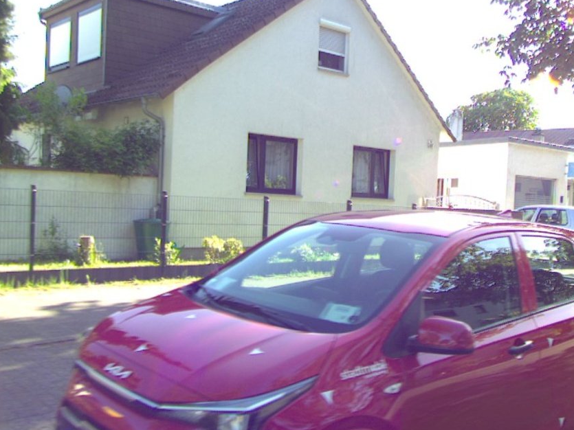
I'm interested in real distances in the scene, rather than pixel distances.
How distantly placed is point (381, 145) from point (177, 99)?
20.8 ft

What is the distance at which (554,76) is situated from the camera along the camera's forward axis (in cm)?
1352

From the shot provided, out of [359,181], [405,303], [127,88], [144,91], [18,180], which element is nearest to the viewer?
[405,303]

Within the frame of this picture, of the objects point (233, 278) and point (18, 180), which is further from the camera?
point (18, 180)

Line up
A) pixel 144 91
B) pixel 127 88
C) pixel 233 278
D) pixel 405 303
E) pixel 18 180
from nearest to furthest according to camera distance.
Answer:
pixel 233 278
pixel 405 303
pixel 18 180
pixel 144 91
pixel 127 88

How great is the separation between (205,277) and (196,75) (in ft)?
33.4

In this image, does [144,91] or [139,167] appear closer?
[144,91]

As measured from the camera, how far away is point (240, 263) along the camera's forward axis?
3.91 m

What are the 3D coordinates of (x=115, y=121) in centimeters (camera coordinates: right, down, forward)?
(-376, -197, 1488)

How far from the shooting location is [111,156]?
1252 centimetres

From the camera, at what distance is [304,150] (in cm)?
1555

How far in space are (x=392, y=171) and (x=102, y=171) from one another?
810cm

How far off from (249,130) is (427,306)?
33.2ft

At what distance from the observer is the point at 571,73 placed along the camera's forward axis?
14266 millimetres

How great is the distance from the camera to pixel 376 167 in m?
18.0

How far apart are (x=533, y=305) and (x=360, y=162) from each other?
528 inches

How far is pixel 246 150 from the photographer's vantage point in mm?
14357

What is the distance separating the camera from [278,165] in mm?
15844

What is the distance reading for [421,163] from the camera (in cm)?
1845

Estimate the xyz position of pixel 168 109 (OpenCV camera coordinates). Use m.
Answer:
(-2.33, -1.98, 13.26)

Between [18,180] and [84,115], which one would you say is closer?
[18,180]

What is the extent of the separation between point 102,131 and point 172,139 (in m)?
1.35

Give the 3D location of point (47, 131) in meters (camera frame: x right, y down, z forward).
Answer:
(-4.56, -1.52, 12.81)
